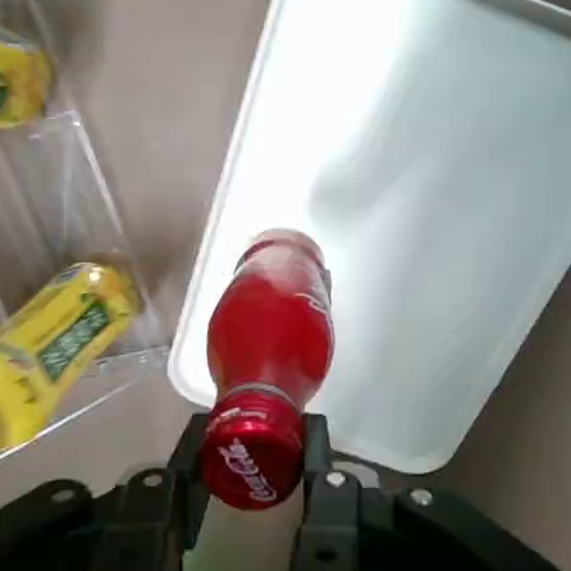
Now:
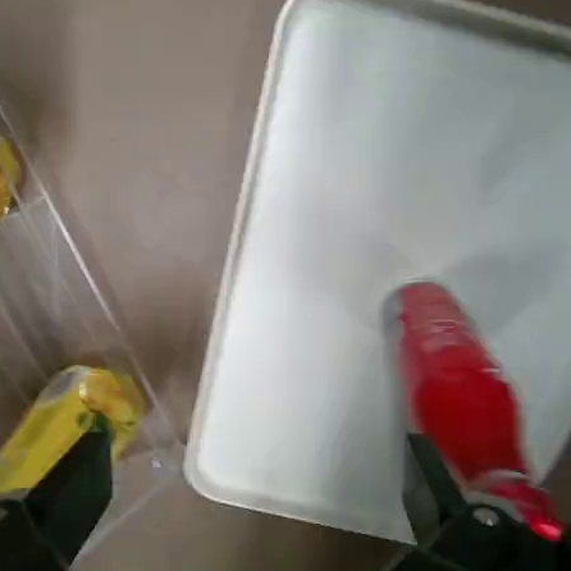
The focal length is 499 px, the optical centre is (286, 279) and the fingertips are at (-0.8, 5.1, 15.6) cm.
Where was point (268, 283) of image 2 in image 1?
[253, 208]
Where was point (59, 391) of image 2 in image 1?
[66, 278]
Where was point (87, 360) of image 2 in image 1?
[93, 259]
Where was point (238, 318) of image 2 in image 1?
[226, 236]
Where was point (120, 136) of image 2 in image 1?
[141, 60]
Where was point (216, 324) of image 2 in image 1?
[207, 240]
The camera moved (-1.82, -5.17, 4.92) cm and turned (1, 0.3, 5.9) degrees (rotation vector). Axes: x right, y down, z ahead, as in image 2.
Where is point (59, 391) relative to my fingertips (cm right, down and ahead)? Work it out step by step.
Same point in image 1: (66, 278)
Lens distortion: small
With the camera's turn undone = (66, 278) rotated by (-1, -0.3, -5.9) degrees = (64, 310)
Shift in y = 310 − 391 = -81 px
Pixels from centre = 310 − 279 = 31 px
Depth = (focal length × move down − pixels from centre × move ahead) ÷ shift = (499 × (-5.17) − 31 × 4.92) ÷ (-81) = (-2579.83 − 152.52) ÷ (-81) = -2732.35 ÷ (-81) = 33.7 cm
Right of the camera ≈ -15.5 cm
Down from the camera ≈ 7.6 cm
Offset = (right, down, depth) − fingertips = (-15.5, 7.6, 33.7) − (-0.8, 5.1, 15.6) = (-14.7, 2.5, 18.1) cm
Would closing now pinch that exact spot? no
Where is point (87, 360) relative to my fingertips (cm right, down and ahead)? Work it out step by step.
Same point in image 1: (93, 259)
Lens distortion: small
With the camera's turn undone = (93, 259) rotated by (-1, -0.3, -5.9) degrees = (89, 288)
Shift in y = 288 − 360 = -72 px
Pixels from centre = 288 − 279 = 9 px
Depth = (focal length × move down − pixels from centre × move ahead) ÷ shift = (499 × (-5.17) − 9 × 4.92) ÷ (-72) = (-2579.83 − 44.28) ÷ (-72) = -2624.11 ÷ (-72) = 36.4 cm
Right of the camera = (x − centre x) × depth ÷ focal length = (87 − 286) × 36.4 ÷ 499 = -14.5 cm
Down from the camera = (y − centre y) × depth ÷ focal length = (360 − 279) × 36.4 ÷ 499 = 5.9 cm
Offset = (right, down, depth) − fingertips = (-14.5, 5.9, 36.4) − (-0.8, 5.1, 15.6) = (-13.7, 0.8, 20.8) cm
Would closing now pinch that exact spot? no
